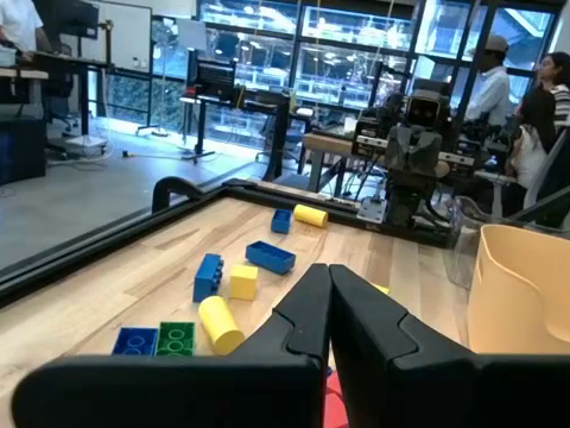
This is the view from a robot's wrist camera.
Query: Estimate the distance from the camera to pixel (156, 67). Reply in plain English.
Result: The z-distance from the camera to pixel (156, 67) is 144.2 inches.
Query: How far from the camera would you say pixel (62, 310) is? Reply in plain English.
Result: The depth of pixel (62, 310) is 13.4 inches.
Query: Depth estimate for pixel (384, 125), please. Reply in plain English.
Result: The distance from the camera to pixel (384, 125) is 22.6 inches.
Query: Compared to pixel (74, 301), how much farther from the lens is pixel (353, 260)? Reply in plain English.
Result: Along the depth axis, pixel (353, 260) lies beyond pixel (74, 301) by 6.1 inches.
